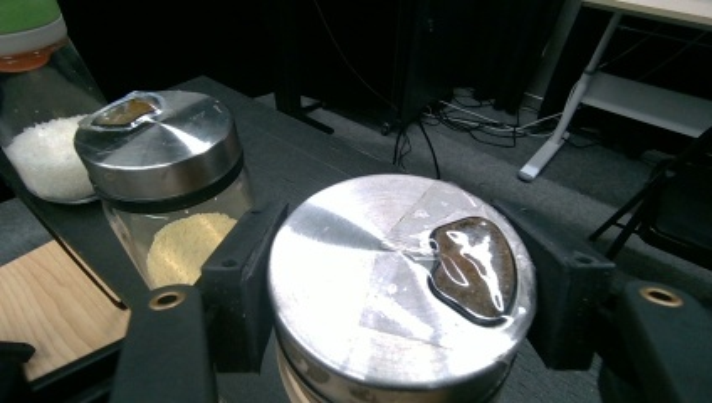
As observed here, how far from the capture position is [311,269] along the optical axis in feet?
0.241

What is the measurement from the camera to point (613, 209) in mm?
1442

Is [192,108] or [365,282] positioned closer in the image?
[365,282]

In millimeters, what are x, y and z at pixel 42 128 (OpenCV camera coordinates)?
(-176, -41, 204)

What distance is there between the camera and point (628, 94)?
147.8 centimetres

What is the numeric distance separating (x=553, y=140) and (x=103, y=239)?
1847 mm

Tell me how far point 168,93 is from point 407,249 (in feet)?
0.377

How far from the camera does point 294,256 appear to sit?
75mm

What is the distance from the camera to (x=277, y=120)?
321mm

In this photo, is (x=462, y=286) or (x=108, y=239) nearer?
(x=462, y=286)

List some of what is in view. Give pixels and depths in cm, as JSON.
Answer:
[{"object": "white-lidded jar", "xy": [42, 126], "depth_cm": 20.3}, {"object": "brown-filled jar", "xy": [403, 284], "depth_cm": 7.1}]

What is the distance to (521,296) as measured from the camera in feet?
0.225

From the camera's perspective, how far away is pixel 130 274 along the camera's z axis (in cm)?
20.0

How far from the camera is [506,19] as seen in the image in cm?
172.2

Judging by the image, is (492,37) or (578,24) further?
(492,37)

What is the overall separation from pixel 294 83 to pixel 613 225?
134.5cm

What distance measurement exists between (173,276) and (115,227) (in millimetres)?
28

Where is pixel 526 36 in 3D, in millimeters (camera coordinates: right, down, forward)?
(796, -772, 1690)
